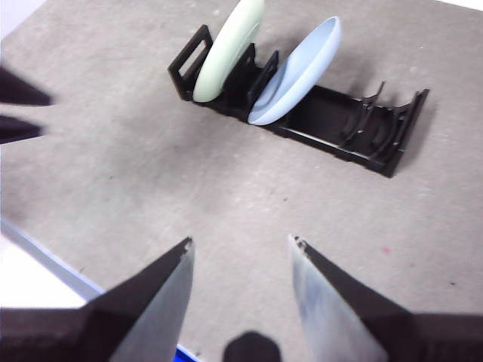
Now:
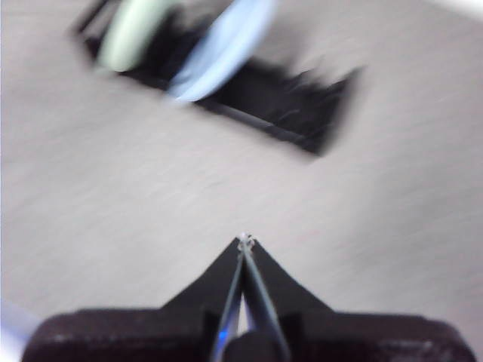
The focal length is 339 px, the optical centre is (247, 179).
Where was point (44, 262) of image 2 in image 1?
[137, 262]
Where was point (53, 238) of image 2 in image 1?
[146, 242]
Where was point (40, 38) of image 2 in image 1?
[140, 78]
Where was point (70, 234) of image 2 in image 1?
[159, 239]
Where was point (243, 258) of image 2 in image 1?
on the gripper
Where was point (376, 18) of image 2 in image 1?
[441, 46]
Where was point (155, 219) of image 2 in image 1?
[231, 230]
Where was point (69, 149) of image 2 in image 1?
[161, 168]
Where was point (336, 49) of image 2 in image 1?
[401, 76]
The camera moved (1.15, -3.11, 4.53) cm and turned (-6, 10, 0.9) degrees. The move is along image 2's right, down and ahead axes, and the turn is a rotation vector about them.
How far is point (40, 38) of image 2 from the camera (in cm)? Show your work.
Same point in image 1: (140, 78)
Lens distortion: small
With the camera's turn undone = (140, 78) rotated by (6, -10, -0.9) degrees = (62, 31)
Disparity in x = 62 − 40 = 22 px
Pixels from centre = 62 − 247 = -185 px
Depth = (focal length × move right − pixels from centre × move ahead) / disparity = (339 × 1.15 − (-185) × 4.53) / 22 = (389.85 − (-838.05)) / 22 = 1227.9 / 22 = 55.8 cm
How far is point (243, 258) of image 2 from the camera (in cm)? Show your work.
Same point in image 1: it moves with the camera, so can't triangulate
Estimated depth ≈ 11.0 cm
